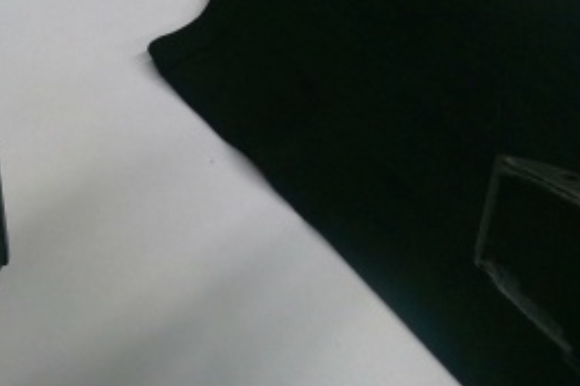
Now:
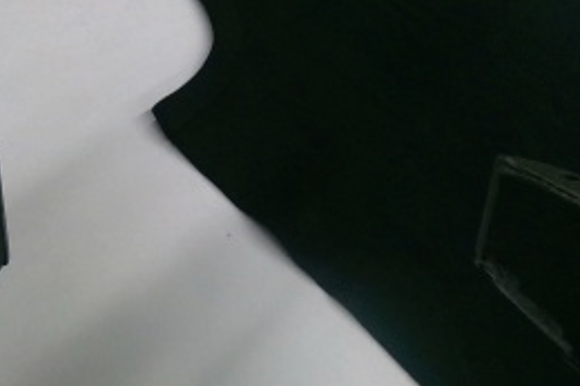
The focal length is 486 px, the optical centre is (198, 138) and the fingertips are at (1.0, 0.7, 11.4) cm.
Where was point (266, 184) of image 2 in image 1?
[252, 119]
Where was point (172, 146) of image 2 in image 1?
[165, 82]
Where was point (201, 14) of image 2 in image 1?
out of view
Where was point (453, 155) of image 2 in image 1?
[437, 107]
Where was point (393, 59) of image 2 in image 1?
[383, 22]
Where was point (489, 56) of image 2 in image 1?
[478, 28]
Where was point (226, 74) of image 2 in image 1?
[221, 24]
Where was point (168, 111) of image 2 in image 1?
[162, 49]
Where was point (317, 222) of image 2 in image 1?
[299, 155]
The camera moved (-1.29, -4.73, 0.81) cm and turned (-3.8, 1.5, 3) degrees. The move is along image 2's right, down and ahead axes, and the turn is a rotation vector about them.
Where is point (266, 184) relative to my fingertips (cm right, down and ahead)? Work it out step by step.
Same point in image 1: (252, 119)
Lens distortion: small
Corrected for the turn = (252, 119) rotated by (3.8, -1.5, -3) degrees = (237, 84)
Disparity in y = 84 − 184 = -100 px
Pixels from centre = 84 − 138 = -54 px
Depth = (focal length × move down − pixels from centre × move ahead) / disparity = (486 × (-4.73) − (-54) × 0.81) / (-100) = (-2298.78 − (-43.74)) / (-100) = -2255.04 / (-100) = 22.6 cm
Right of the camera = (x − centre x) × depth / focal length = (266 − 198) × 22.6 / 486 = 3.2 cm
Down from the camera = (y − centre y) × depth / focal length = (184 − 138) × 22.6 / 486 = 2.1 cm
From the fingertips = (right, down, depth) − fingertips = (3.2, 2.1, 22.6) − (1.0, 0.7, 11.4) = (2.2, 1.4, 11.2) cm
If I closed now, would that point be between the fingertips? no
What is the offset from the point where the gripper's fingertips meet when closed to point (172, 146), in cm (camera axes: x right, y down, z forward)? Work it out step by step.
Same point in image 1: (165, 82)
Lens distortion: small
Corrected for the turn = (165, 82) rotated by (3.8, -1.5, -3) degrees = (148, 51)
Disparity in y = 51 − 146 = -95 px
Pixels from centre = 51 − 138 = -87 px
Depth = (focal length × move down − pixels from centre × move ahead) / disparity = (486 × (-4.73) − (-87) × 0.81) / (-95) = (-2298.78 − (-70.47)) / (-95) = -2228.31 / (-95) = 23.5 cm
Right of the camera = (x − centre x) × depth / focal length = (172 − 198) × 23.5 / 486 = -1.3 cm
Down from the camera = (y − centre y) × depth / focal length = (146 − 138) × 23.5 / 486 = 0.4 cm
From the fingertips = (right, down, depth) − fingertips = (-1.3, 0.4, 23.5) − (1.0, 0.7, 11.4) = (-2.3, -0.3, 12.1) cm
If I closed now, would that point be between the fingertips? no
